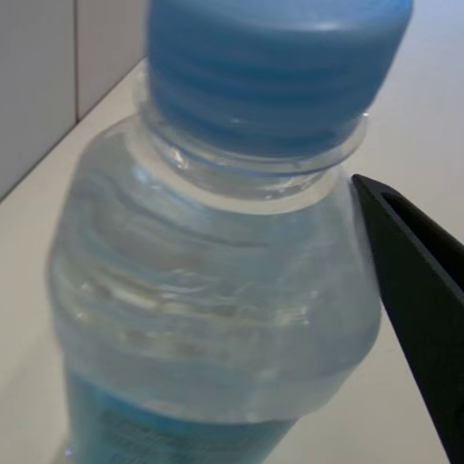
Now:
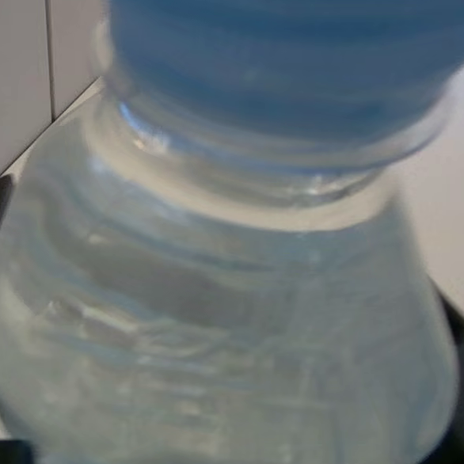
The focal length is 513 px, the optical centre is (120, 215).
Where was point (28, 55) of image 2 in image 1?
[58, 64]
